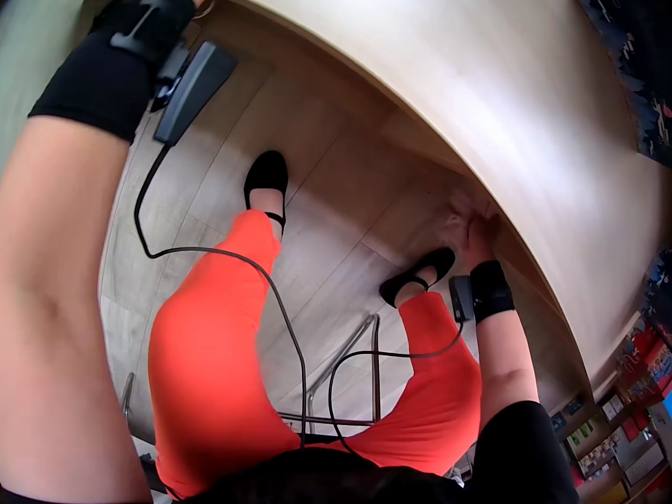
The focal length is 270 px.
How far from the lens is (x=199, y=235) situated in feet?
2.02

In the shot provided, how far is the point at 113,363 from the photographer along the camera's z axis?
0.81 metres

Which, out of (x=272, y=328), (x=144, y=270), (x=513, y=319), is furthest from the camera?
(x=272, y=328)

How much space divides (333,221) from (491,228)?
1.202 feet

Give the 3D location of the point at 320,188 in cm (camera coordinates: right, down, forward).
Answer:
(-3.6, -14.5, 61.4)

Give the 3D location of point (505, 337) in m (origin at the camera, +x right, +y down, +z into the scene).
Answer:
(0.240, 0.117, 0.315)

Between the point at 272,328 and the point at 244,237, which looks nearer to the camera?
the point at 244,237

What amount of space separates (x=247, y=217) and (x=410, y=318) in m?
0.42

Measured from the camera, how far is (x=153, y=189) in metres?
0.53

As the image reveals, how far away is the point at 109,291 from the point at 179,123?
2.740 feet

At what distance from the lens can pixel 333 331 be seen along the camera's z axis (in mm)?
816

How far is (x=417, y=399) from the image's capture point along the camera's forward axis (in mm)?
420

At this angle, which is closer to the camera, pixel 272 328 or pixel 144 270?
pixel 144 270

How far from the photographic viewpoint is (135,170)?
1.626 ft

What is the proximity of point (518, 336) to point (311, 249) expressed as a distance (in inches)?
19.74

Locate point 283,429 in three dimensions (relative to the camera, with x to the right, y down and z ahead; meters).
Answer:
(-0.067, 0.230, 0.294)

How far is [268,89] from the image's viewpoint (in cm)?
47.2

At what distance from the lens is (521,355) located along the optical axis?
0.29 m

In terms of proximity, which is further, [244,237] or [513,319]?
[244,237]

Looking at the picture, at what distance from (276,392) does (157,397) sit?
2.781 feet

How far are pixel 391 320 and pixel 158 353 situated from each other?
0.77 metres

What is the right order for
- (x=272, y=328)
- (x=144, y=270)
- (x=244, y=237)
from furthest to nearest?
(x=272, y=328) → (x=144, y=270) → (x=244, y=237)

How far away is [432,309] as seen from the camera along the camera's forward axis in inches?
21.80
